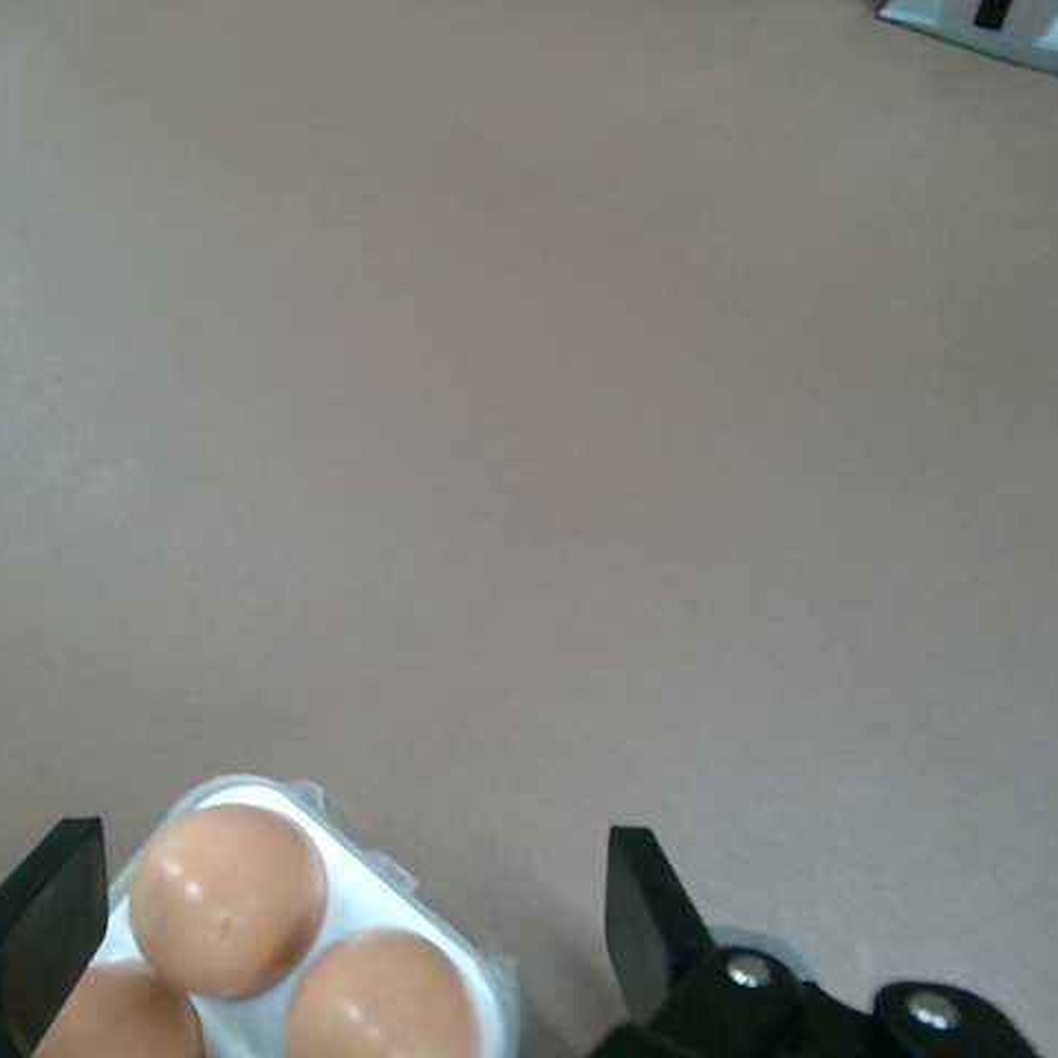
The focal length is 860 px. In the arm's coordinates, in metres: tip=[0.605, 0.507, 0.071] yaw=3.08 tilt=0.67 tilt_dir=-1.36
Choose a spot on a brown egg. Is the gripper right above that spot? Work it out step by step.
Brown egg: pixel (230, 882)
Where the gripper would land: (441, 893)
Gap right in the picture ≈ -0.038 m
Gap up in the picture ≈ -0.002 m
Picture right, in the arm's axes = (cos(yaw), sin(yaw)) = (cos(3.08), sin(3.08)) = (-0.998, 0.062)
Picture up, in the arm's axes = (-sin(yaw), cos(yaw)) = (-0.062, -0.998)
Move = gap right * picture right + gap up * picture up = -0.038 * (-0.998, 0.062) + (-0.002) * (-0.062, -0.998) = (0.038, 0.000) m
Goal = tip + move = (0.605, 0.507) + (0.038, 0.000) = (0.643, 0.507) m
Length of the move = sqrt(0.038^2 + 0.000^2) = 0.038 m
Lined up (within 0.02 m)? 0.038 >= 0.02, so no
